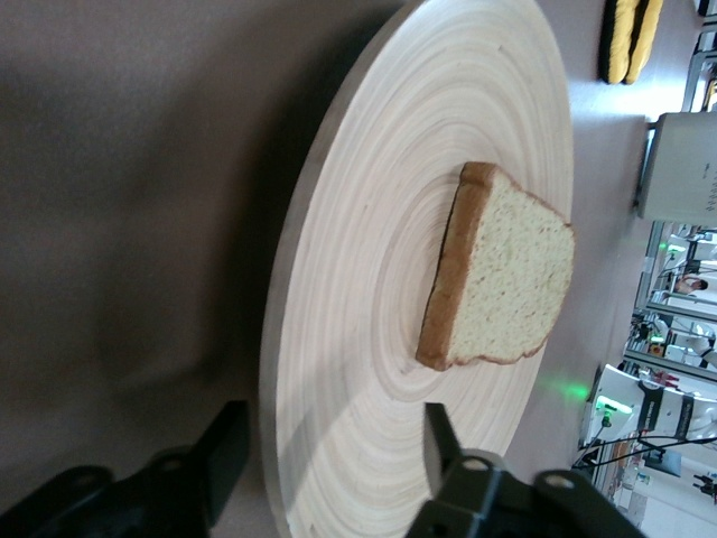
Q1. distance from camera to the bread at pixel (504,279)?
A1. 26.0cm

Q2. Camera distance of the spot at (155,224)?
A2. 12.6cm

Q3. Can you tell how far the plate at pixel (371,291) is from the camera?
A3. 19.5cm

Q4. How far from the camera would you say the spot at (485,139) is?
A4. 24.6cm

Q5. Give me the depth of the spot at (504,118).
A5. 24.8cm

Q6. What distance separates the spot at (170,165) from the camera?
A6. 12.7cm

